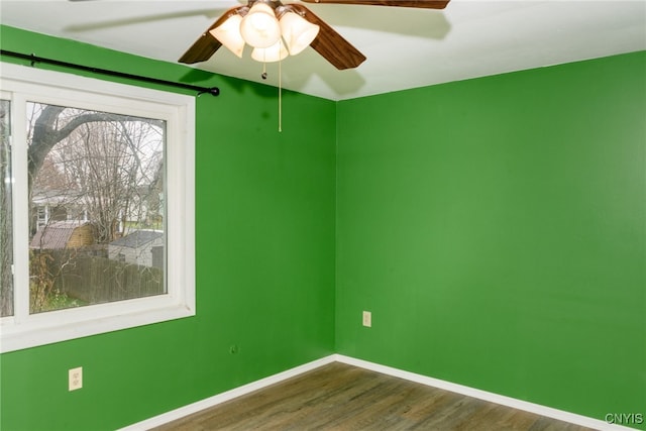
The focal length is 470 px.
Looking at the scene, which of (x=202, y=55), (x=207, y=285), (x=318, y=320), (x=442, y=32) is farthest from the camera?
(x=318, y=320)

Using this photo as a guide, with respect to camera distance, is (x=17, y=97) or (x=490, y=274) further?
(x=490, y=274)

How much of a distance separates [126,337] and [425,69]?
2.58m

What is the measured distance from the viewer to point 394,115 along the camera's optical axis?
3850 millimetres

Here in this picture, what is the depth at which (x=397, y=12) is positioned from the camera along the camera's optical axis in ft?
7.41

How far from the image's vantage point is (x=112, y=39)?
8.54 feet

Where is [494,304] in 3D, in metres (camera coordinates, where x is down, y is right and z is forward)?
(0.63, 1.21, 3.32)

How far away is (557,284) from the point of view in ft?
10.0

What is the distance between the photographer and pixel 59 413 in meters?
2.56

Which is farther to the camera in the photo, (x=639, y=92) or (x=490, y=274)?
(x=490, y=274)

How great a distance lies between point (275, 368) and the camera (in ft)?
12.1

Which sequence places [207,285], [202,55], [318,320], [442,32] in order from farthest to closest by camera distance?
1. [318,320]
2. [207,285]
3. [442,32]
4. [202,55]

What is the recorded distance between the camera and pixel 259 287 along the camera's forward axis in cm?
357

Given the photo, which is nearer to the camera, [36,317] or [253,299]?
[36,317]

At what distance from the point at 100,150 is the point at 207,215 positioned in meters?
0.78

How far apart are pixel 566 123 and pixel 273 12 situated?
2215 mm

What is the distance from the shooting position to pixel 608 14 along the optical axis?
2260mm

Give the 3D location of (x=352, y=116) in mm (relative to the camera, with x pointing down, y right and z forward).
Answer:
(-866, 261, 4113)

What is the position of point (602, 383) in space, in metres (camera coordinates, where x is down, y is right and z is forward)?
(1.04, 1.72, 2.90)

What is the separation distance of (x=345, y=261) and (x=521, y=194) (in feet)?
5.25

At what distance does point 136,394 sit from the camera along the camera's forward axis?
9.41 ft

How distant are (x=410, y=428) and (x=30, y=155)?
2.72 m

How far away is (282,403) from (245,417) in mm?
306
